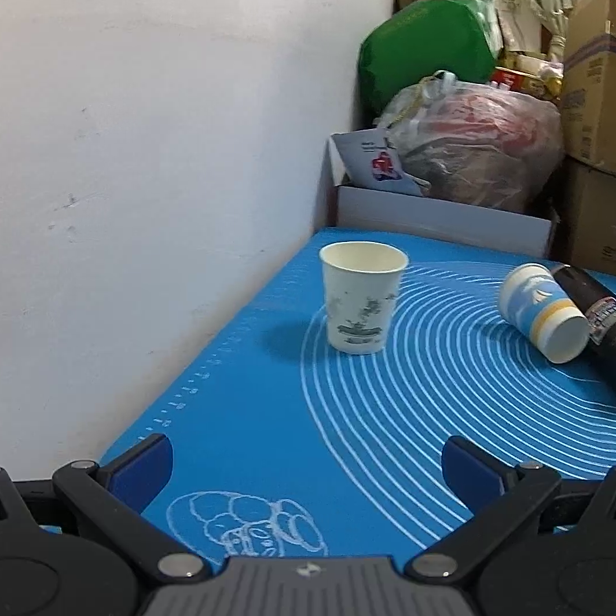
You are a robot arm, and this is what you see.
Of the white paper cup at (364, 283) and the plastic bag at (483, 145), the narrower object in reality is the white paper cup.
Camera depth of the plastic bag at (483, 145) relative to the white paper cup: farther.
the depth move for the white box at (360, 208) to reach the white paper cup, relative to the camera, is closer
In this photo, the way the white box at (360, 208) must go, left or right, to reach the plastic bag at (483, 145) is right.
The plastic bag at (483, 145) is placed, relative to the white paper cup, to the right in this shot.
